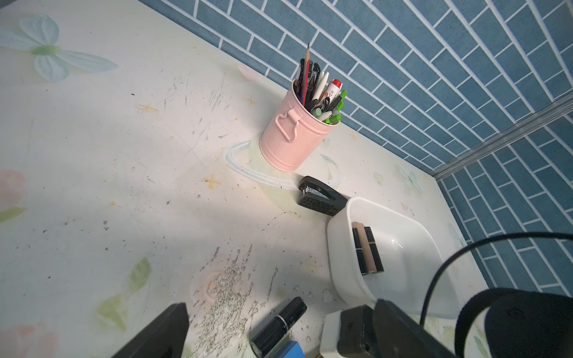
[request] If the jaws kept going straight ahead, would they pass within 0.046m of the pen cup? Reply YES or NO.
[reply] YES
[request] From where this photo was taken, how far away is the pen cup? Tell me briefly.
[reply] Roughly 0.308m.
